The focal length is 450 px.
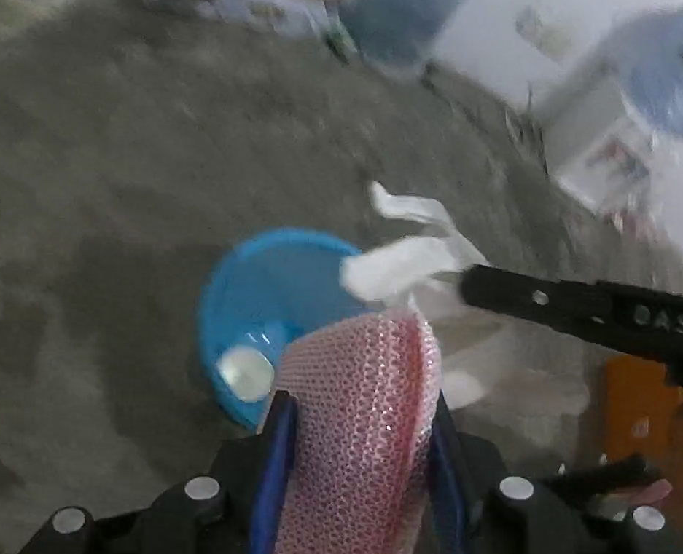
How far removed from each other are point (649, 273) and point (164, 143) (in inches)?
60.16

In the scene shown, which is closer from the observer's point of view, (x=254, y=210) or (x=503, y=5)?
(x=254, y=210)

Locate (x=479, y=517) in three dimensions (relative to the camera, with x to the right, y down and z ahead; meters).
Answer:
(0.024, 0.041, 0.066)

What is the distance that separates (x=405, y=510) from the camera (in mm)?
93

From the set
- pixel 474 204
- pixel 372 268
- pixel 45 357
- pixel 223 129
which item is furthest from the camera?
pixel 474 204

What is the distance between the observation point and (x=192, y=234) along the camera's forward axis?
0.709m

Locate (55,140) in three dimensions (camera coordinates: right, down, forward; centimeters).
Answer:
(-52.5, -25.5, 67.6)

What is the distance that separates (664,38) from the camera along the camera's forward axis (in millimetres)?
891

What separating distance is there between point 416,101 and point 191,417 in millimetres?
971

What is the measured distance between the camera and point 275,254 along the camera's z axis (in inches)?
20.69

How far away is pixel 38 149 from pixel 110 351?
412 millimetres

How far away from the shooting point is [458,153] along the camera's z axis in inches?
43.71

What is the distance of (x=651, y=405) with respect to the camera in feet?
2.510

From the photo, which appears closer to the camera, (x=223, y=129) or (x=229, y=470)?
(x=229, y=470)

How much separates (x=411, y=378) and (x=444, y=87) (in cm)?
132.5

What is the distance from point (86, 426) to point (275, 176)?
55.0 centimetres

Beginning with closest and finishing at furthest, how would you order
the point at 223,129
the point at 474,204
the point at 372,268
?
1. the point at 372,268
2. the point at 223,129
3. the point at 474,204

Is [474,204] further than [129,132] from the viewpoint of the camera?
Yes

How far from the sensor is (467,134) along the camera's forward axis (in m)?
1.175

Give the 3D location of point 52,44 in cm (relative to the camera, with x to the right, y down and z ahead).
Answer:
(-66.4, -54.3, 77.1)

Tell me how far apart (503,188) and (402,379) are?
3.713 ft

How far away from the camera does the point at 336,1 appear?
1077mm

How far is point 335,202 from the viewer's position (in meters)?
0.862
